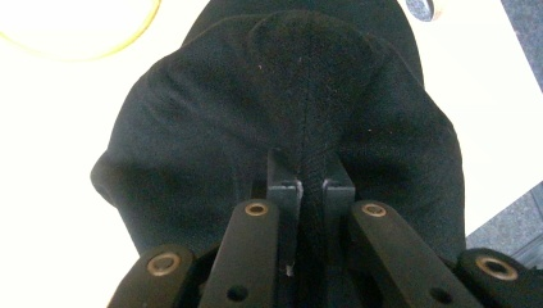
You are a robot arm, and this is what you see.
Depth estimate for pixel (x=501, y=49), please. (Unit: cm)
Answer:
Approximately 32.8 centimeters
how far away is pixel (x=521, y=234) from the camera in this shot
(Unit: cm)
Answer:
Approximately 119.1 centimeters
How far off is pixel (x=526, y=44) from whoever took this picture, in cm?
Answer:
Approximately 106.1 centimeters
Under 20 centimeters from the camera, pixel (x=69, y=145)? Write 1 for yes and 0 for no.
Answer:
0
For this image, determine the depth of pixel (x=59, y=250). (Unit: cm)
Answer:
Approximately 24.3 centimeters
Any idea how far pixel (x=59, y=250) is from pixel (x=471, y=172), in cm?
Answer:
Approximately 43.3 centimeters
